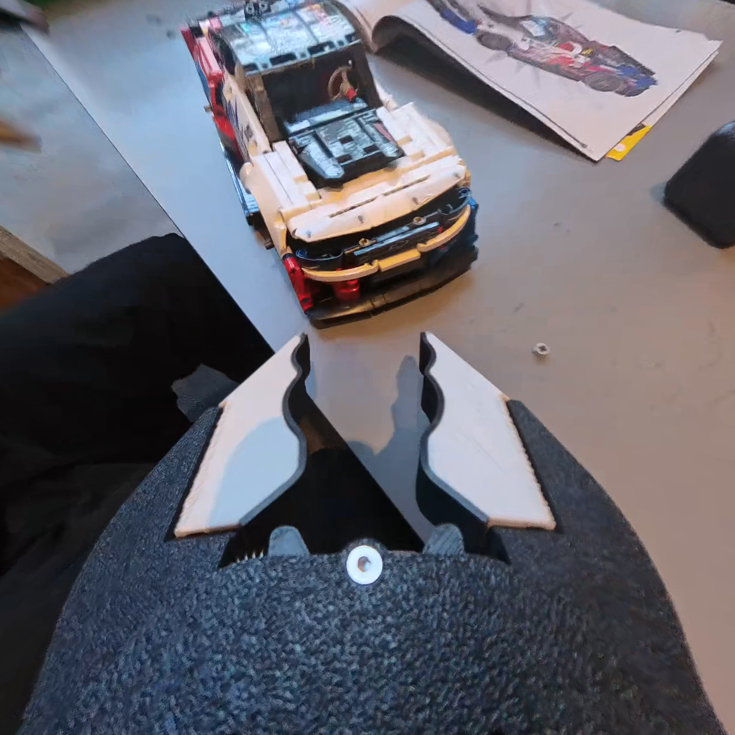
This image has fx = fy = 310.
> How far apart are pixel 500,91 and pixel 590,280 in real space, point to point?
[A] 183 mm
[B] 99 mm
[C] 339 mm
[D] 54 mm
A
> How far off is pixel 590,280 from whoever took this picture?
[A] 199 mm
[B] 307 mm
A
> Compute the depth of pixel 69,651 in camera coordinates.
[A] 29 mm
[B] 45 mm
B
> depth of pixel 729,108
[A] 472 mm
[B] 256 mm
B
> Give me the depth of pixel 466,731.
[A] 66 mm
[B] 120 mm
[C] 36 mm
C
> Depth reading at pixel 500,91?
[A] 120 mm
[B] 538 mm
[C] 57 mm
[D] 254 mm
D
